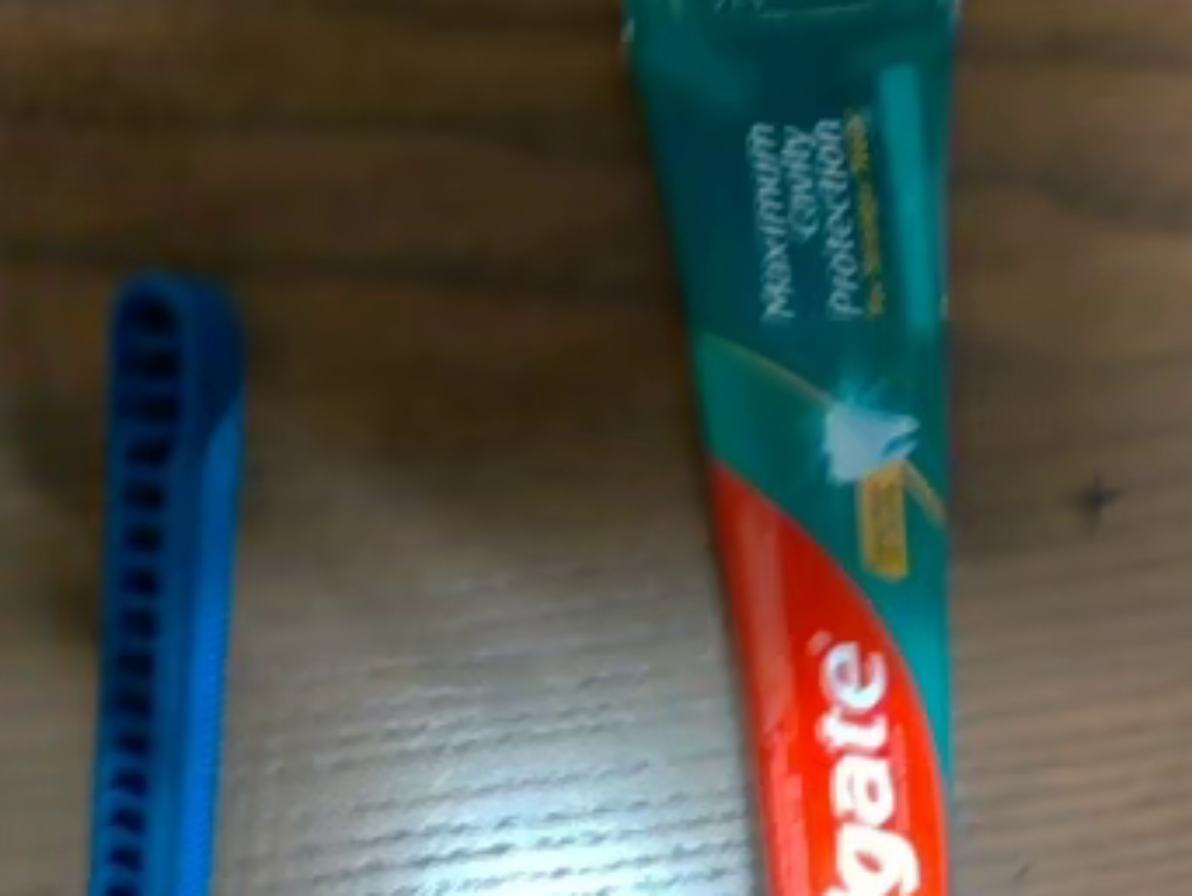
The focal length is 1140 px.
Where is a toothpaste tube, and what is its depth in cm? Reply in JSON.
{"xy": [792, 74], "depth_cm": 11.1}
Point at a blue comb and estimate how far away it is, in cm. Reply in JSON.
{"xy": [179, 350], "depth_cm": 10.9}
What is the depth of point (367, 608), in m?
0.128
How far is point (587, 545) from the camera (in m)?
0.130
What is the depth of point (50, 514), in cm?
12.1
